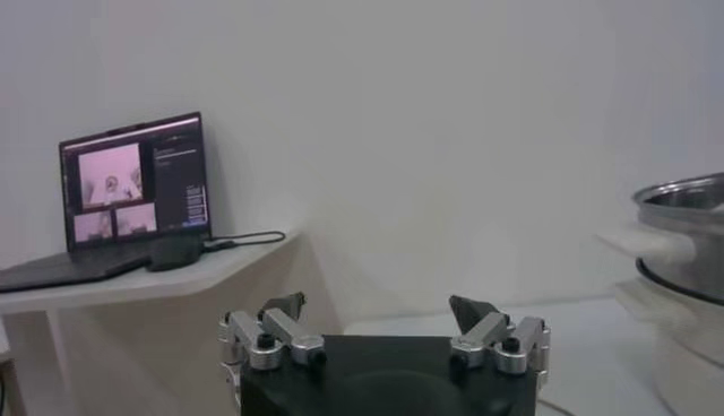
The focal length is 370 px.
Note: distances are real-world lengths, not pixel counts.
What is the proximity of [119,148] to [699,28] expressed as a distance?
1.082 m

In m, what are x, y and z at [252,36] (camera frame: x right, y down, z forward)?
(-0.219, -0.341, 0.731)

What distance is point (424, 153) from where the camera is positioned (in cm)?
68.8

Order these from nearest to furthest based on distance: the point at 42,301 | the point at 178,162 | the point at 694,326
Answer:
the point at 694,326
the point at 42,301
the point at 178,162

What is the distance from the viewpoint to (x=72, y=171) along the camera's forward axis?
814 millimetres

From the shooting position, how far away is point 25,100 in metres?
0.851

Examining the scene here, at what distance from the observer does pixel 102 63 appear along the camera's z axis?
804 millimetres

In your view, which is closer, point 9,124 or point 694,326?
point 694,326

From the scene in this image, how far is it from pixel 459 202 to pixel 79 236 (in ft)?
2.675

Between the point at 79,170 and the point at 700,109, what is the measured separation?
1.190 meters

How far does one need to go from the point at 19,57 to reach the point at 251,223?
0.670 meters

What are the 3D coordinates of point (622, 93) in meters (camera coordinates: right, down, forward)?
(0.432, -0.194, 0.614)

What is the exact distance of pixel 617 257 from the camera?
64.2cm

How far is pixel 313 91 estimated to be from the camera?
71.7 cm

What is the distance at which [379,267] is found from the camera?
0.728 metres

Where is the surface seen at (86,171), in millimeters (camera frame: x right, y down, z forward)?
(-607, -84, 806)

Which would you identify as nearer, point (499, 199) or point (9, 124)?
point (499, 199)

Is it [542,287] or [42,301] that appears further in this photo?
[542,287]

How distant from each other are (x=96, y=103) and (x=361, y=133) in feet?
1.984

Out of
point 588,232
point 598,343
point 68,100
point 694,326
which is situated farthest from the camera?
point 68,100

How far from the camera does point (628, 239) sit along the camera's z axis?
1.113 feet

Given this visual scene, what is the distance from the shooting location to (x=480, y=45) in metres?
0.649

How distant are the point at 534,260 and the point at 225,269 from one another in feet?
1.714
